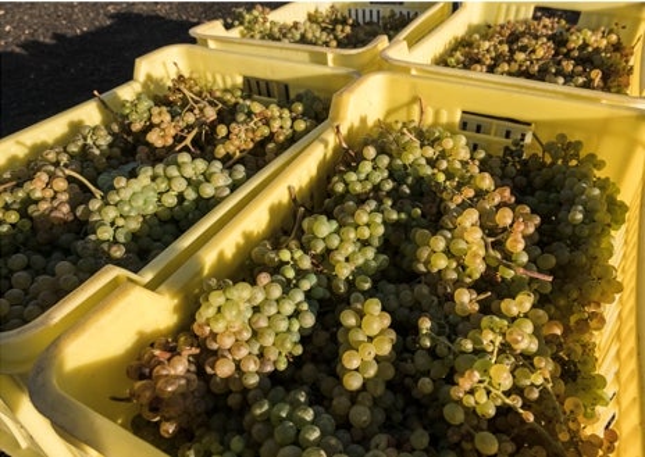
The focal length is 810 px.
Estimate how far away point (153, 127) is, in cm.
109.6
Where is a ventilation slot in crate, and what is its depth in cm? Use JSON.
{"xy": [494, 131], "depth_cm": 105.1}
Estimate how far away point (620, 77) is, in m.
1.227
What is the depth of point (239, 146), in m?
1.053
